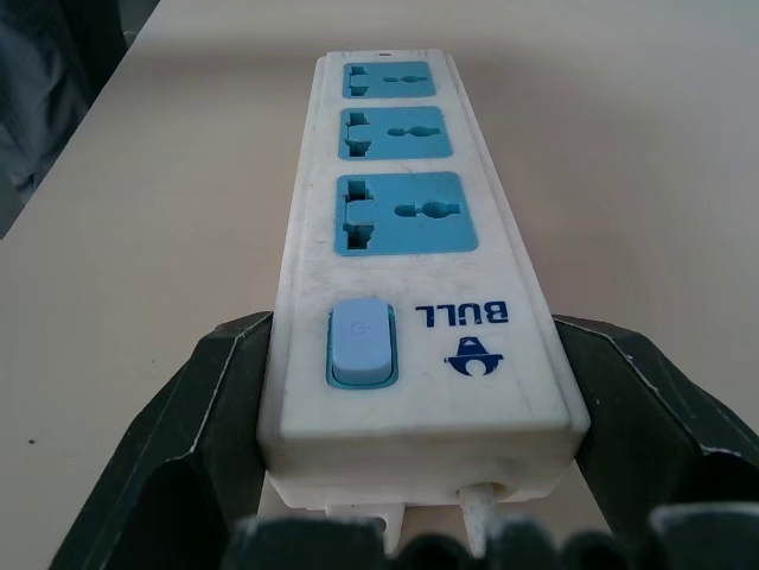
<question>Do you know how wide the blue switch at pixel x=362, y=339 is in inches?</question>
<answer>0.4 in</answer>
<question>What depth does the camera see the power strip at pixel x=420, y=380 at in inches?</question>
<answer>3.1 in</answer>
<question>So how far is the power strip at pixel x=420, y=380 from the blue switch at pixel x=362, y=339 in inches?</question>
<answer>0.5 in</answer>
